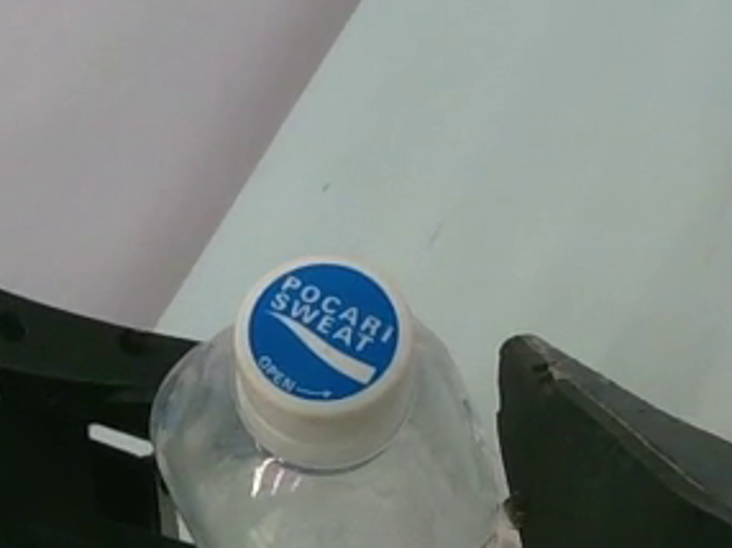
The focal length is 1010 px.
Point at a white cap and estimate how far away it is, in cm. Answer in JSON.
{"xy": [323, 331], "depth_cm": 15.8}
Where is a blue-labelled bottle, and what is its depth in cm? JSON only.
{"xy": [323, 454], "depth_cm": 16.8}
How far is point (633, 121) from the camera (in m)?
0.684
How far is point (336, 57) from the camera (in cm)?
95.3
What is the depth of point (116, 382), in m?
0.248
